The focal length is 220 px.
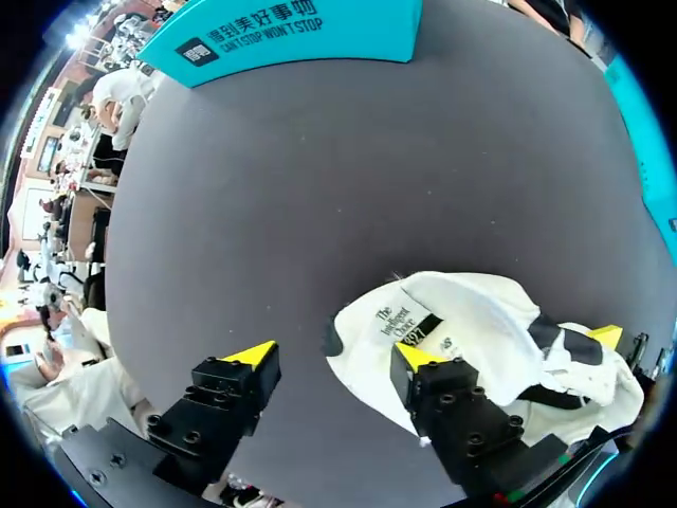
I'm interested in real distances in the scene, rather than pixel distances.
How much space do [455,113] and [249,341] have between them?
28.9 centimetres

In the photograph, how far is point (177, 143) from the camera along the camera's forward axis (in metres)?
0.238

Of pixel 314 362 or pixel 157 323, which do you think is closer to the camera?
pixel 314 362

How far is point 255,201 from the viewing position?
0.196m

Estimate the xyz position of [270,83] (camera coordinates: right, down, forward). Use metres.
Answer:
(-0.078, -0.206, 0.194)

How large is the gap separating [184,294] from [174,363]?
0.127 metres

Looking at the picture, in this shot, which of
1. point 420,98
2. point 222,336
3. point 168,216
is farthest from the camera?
point 168,216

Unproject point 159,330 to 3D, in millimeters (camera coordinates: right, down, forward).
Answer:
(-271, 109, 249)

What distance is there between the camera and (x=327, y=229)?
0.583 ft

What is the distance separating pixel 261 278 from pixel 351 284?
8.2 cm

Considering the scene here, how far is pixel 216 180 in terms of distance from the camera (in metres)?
0.210

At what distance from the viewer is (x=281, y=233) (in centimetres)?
18.8

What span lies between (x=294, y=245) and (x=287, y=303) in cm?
5.1

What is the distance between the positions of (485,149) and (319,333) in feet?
0.693

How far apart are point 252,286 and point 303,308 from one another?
0.054 metres

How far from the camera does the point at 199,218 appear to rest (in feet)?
0.712

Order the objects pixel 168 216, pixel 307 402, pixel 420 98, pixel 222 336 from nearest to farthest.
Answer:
pixel 420 98
pixel 307 402
pixel 222 336
pixel 168 216

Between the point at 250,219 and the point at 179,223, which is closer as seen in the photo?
the point at 250,219

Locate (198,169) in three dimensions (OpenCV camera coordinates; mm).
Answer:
(-169, -109, 220)

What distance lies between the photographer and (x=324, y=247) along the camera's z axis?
7.03 inches

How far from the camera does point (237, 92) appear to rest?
207 millimetres

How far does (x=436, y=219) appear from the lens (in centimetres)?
15.5

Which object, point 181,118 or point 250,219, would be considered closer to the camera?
point 250,219
